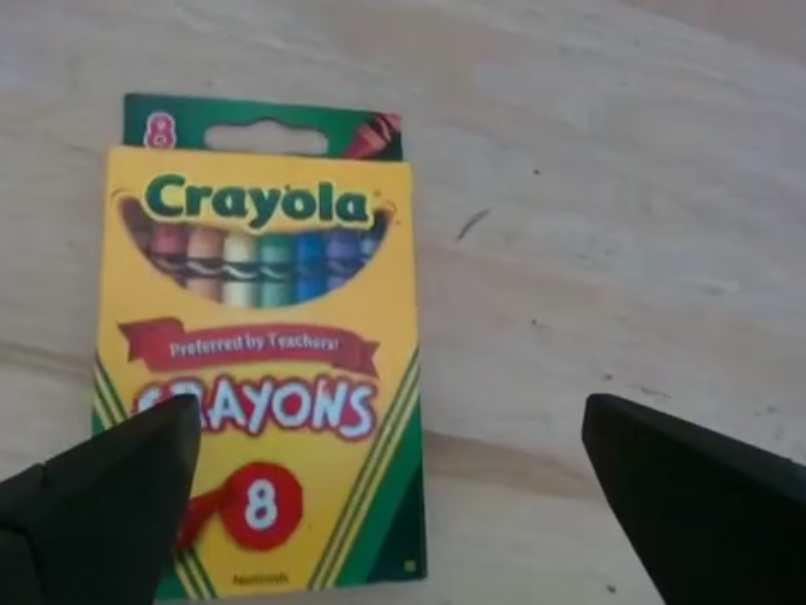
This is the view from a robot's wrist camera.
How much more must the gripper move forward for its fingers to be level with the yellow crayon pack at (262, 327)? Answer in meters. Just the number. 0.023
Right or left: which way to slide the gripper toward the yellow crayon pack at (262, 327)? left
